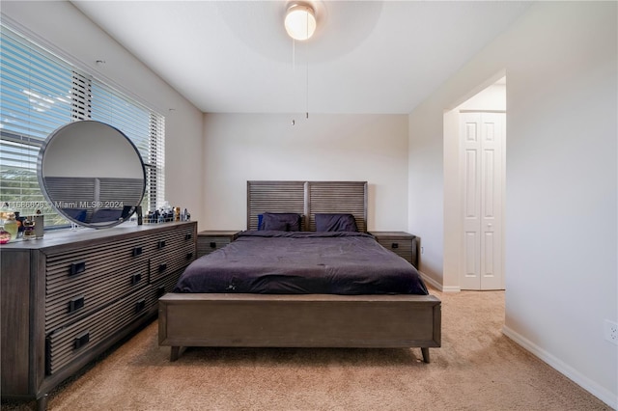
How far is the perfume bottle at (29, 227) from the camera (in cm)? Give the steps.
Opposite edges: (28, 218), (28, 239)
Actual size ≈ 12.8 cm
Apparent size = 239 - 218 = 21 px
Focal length ≈ 240 px
Depth = focal length · actual size / apparent size = 240 · 12.8 / 21 = 146.3 cm
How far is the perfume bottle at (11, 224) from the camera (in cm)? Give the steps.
Opposite edges: (14, 213), (10, 237)
Actual size ≈ 13.8 cm
Apparent size = √((14 - 10)² + (237 - 213)²) = 24 px
Depth = focal length · actual size / apparent size = 240 · 13.8 / 24 = 138.0 cm
